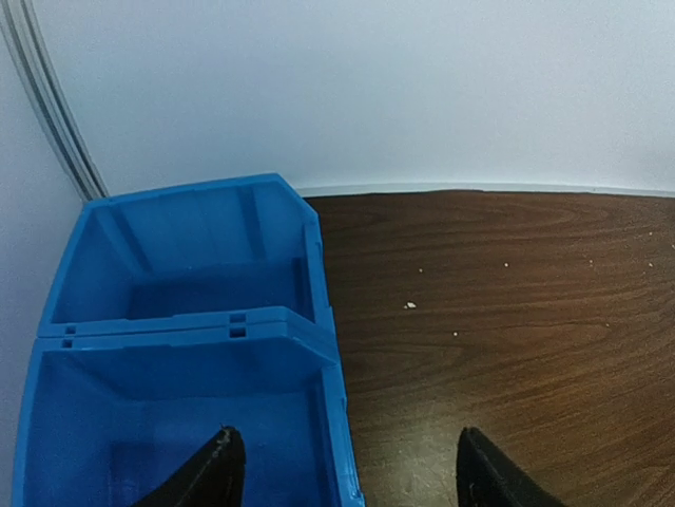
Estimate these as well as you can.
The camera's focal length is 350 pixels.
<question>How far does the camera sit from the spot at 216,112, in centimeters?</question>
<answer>38.1</answer>
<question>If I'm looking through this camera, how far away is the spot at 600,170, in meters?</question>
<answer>0.511</answer>
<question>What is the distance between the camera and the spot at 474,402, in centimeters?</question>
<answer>30.0</answer>
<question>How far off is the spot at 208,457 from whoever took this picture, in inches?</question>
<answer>2.8</answer>
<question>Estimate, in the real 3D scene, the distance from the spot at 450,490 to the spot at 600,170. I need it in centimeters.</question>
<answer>57.7</answer>
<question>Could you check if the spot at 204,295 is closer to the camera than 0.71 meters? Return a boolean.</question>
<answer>True</answer>
